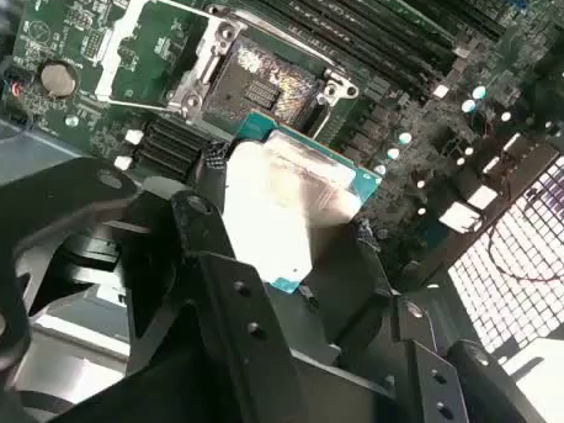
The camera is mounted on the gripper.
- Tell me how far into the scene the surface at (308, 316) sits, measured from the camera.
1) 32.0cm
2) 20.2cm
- 1) 32.0cm
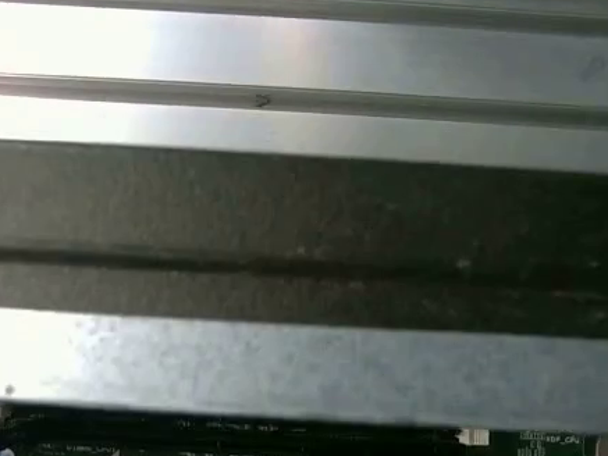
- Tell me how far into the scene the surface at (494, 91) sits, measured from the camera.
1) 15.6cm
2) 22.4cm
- 2) 22.4cm
